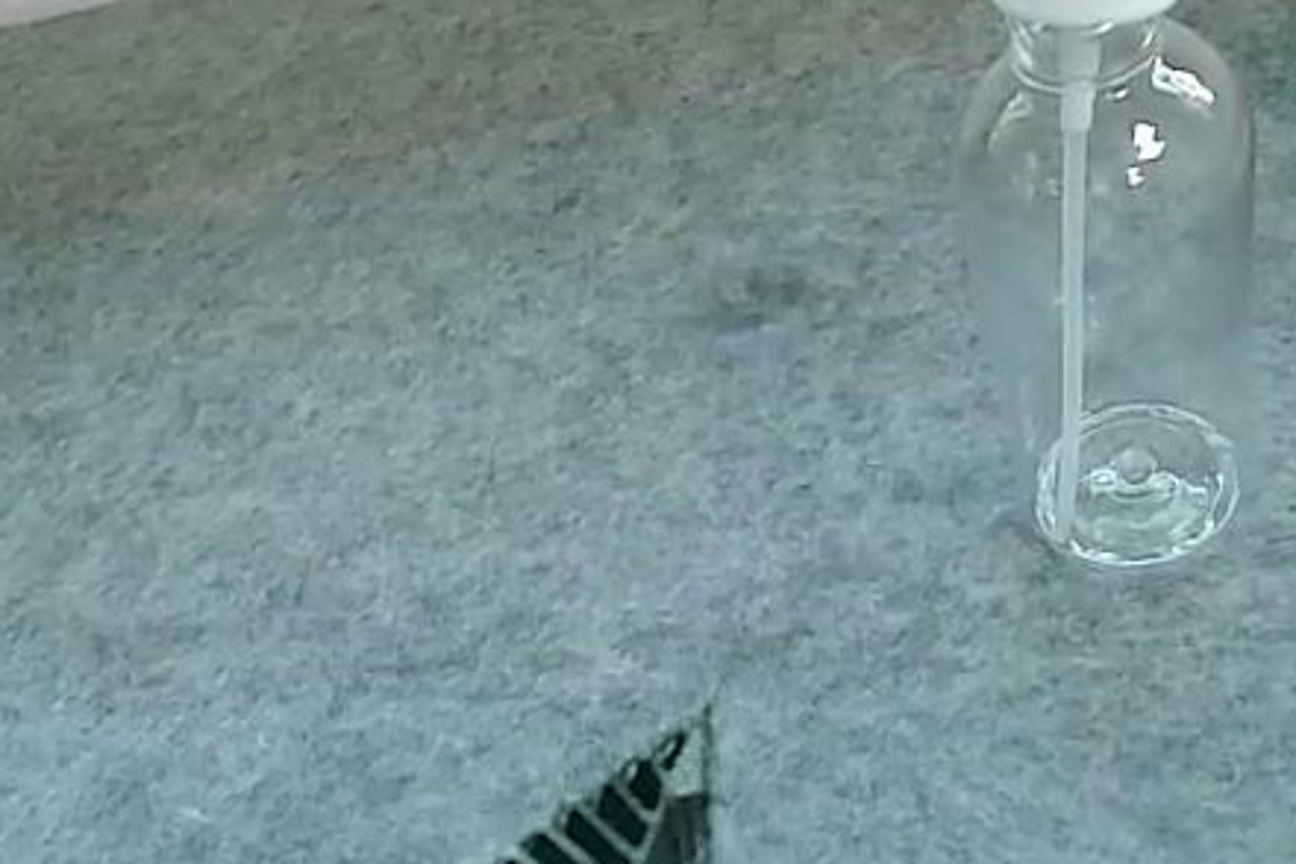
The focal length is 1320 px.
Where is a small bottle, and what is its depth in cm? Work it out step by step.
Location: (1106, 145)
Edge pixels: (962, 208), (1250, 208)
Size in pixels = 1250 - 962 = 288 px
Physical size ≈ 3.9 cm
Distance from the camera = focal length × physical size / size in pixels = 1320 × 3.9 / 288 = 17.9 cm
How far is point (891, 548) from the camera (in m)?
0.256
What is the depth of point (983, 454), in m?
0.262
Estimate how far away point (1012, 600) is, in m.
0.242
